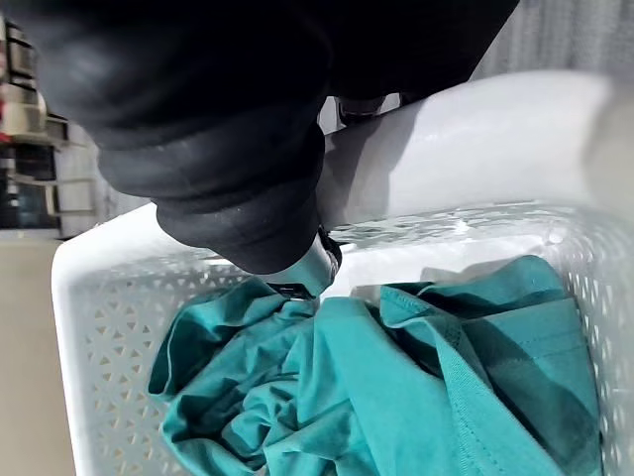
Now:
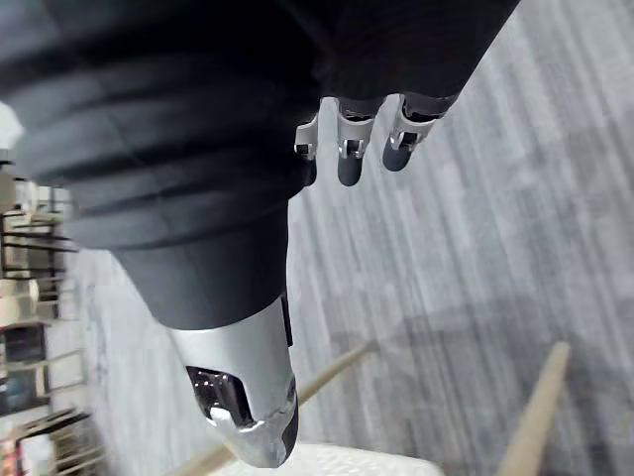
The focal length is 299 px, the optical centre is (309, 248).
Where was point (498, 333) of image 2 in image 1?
hidden
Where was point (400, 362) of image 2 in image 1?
hidden
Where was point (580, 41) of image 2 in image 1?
out of view
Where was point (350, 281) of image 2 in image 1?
hidden
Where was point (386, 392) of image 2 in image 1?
hidden
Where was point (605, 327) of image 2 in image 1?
out of view
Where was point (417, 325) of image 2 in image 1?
hidden
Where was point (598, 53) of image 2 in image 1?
out of view
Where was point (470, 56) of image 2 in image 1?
on the gripper
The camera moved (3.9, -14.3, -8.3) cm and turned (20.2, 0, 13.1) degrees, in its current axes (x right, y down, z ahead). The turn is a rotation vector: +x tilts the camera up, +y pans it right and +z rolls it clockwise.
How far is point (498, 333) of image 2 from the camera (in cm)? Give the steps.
Match in image 1: hidden, so can't triangulate
Depth ≈ 58.8 cm
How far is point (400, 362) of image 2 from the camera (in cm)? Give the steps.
Match in image 1: hidden, so can't triangulate
Depth ≈ 75.0 cm
